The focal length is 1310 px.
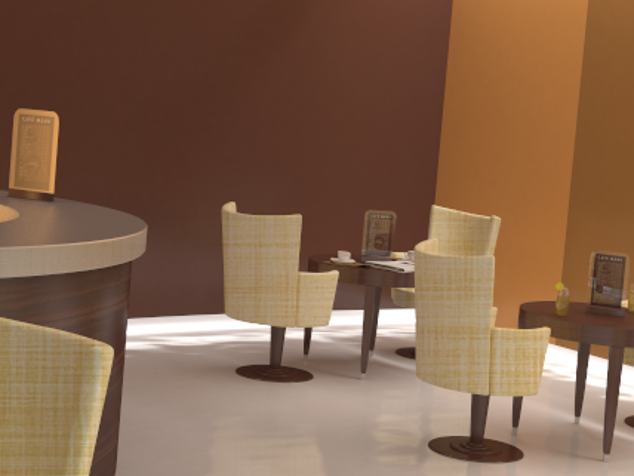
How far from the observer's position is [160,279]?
915 cm

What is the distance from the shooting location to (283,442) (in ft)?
21.1

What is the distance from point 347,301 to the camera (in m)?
10.2

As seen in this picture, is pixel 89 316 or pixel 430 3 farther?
pixel 430 3

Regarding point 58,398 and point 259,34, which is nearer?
point 58,398

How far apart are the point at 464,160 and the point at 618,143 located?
1.63 metres

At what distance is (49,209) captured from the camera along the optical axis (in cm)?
566

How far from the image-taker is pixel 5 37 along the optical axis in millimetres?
7984

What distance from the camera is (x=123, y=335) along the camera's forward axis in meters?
5.22

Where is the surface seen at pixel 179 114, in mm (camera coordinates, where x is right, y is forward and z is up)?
(-947, 9075, 852)

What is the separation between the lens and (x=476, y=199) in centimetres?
1015

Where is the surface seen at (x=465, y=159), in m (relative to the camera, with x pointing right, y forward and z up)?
(1.17, 10.26, 0.62)

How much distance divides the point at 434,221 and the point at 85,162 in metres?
2.52

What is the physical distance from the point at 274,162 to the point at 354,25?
124 centimetres

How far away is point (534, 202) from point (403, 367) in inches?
70.5

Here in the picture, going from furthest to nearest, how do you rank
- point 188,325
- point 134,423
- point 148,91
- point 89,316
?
point 188,325 > point 148,91 > point 134,423 > point 89,316

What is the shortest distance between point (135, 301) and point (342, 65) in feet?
7.93

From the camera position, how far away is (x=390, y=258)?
336 inches

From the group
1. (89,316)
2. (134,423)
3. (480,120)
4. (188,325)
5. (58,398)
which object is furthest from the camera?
(480,120)

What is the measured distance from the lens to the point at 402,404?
24.7 feet

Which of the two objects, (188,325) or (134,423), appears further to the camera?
(188,325)

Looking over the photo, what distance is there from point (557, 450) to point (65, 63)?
3.94m

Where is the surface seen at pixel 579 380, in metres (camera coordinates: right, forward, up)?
(1.47, 7.36, -0.79)
